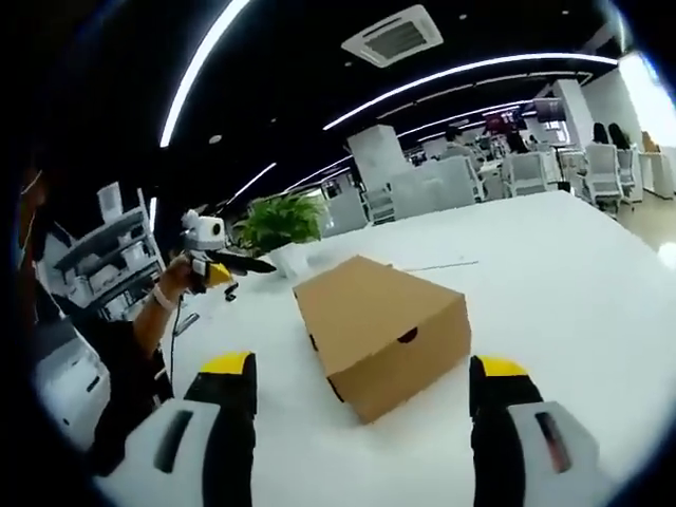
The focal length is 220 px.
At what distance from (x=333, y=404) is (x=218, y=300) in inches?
36.22

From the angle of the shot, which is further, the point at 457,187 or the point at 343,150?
the point at 343,150

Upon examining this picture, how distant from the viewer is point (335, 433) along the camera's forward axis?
0.195 meters

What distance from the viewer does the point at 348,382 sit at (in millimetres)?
175

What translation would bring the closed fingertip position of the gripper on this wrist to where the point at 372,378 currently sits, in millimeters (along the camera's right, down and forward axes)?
(7, 54, 55)

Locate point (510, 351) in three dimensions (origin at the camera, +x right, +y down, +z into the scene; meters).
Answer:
(0.193, 0.113, 0.204)

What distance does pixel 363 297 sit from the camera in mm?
286

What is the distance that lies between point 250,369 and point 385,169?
4.945 meters

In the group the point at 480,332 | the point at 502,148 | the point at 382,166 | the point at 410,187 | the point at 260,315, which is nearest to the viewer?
the point at 480,332

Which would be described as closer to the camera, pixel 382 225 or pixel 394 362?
pixel 394 362

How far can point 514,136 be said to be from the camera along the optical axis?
2.178 meters

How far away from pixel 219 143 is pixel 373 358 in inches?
152.18

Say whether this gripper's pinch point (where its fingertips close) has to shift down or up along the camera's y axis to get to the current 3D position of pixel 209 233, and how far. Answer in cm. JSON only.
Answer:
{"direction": "up", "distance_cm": 10.3}

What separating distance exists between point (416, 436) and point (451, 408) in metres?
0.047

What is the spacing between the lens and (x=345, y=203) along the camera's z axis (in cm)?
196.9

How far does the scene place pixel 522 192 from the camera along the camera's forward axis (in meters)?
1.875

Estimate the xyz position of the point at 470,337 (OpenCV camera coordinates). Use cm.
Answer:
(13.7, 9.1, 22.1)

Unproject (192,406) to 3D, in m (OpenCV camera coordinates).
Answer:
(-0.056, 0.052, 0.050)

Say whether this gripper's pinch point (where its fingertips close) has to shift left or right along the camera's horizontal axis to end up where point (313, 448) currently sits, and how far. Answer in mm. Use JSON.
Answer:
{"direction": "left", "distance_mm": 55}

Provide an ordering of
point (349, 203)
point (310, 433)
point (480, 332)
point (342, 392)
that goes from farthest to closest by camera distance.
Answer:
1. point (349, 203)
2. point (480, 332)
3. point (310, 433)
4. point (342, 392)

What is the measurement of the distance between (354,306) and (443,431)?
0.591 ft

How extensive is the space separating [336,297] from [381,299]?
0.080 m

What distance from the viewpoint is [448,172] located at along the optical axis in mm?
1020

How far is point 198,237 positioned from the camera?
13.61 inches

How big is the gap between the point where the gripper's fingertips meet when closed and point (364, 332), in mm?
86

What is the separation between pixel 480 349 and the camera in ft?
0.767

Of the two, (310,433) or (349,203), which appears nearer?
(310,433)
